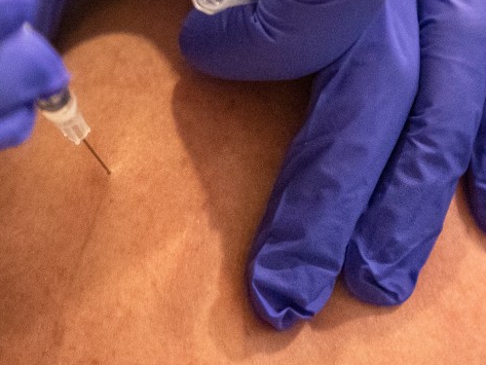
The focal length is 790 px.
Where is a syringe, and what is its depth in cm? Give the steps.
Location: (68, 118)
Edges: (49, 96), (110, 173)
Size in pixels = √((110 − 49)² + (173 − 96)²) = 98 px
Physical size ≈ 2.5 cm
Depth = focal length × physical size ÷ size in pixels = 790 × 2.5 ÷ 98 = 20.2 cm
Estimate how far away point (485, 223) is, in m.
0.23
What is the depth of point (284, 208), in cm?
22.3
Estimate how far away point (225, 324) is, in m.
0.21
